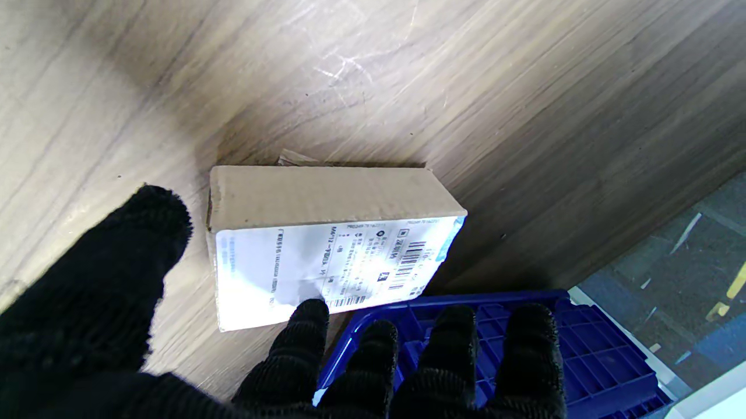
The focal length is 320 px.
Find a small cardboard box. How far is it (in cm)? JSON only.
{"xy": [335, 233], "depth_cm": 13.8}
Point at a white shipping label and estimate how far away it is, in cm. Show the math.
Location: (363, 263)
Endpoints: (217, 280), (437, 267)
Apparent span = sqrt((437 - 217)^2 + (280 - 267)^2) = 220 px
Physical span: about 11.4 cm
Distance = focal length * physical span / apparent span = 320 * 11.4 / 220 = 16.6 cm
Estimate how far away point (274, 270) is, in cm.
14.0
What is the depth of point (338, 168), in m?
0.167
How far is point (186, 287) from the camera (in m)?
0.199
